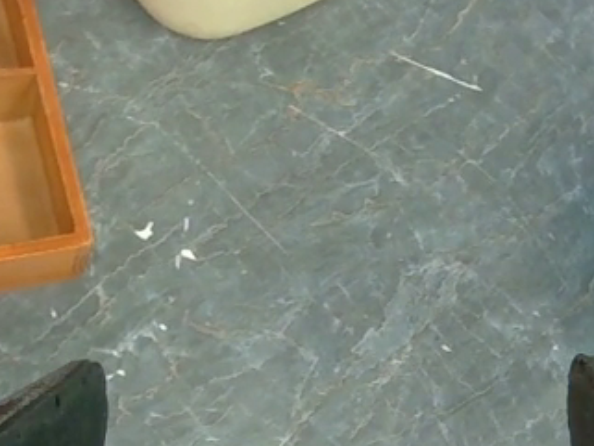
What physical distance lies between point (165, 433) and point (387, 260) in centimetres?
16.4

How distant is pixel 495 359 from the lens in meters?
0.470

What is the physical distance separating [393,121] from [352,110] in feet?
0.093

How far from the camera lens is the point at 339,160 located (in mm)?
483

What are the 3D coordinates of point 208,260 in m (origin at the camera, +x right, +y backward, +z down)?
(-0.047, -0.430, 0.020)

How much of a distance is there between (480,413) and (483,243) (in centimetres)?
10.8

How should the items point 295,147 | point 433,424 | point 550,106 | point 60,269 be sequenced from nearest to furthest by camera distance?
point 60,269, point 433,424, point 295,147, point 550,106

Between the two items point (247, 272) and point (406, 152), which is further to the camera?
point (406, 152)

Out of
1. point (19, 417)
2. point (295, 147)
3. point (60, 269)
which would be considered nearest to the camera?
point (19, 417)

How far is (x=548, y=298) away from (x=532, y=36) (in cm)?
20.0

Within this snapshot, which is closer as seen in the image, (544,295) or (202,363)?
(202,363)

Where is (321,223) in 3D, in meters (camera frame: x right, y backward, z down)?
(0.015, -0.463, 0.001)

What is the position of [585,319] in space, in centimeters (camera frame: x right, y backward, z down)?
(18.7, -50.5, 6.2)

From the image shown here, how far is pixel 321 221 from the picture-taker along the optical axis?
463 millimetres

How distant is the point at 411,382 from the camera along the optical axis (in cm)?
44.5

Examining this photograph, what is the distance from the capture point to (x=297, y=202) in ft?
1.515

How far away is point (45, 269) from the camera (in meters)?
0.374

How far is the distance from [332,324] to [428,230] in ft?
0.302

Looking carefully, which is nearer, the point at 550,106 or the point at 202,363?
the point at 202,363

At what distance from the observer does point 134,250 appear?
418 millimetres

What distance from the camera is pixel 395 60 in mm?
526

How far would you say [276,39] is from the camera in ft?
1.635

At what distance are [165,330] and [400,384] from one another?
13.4cm
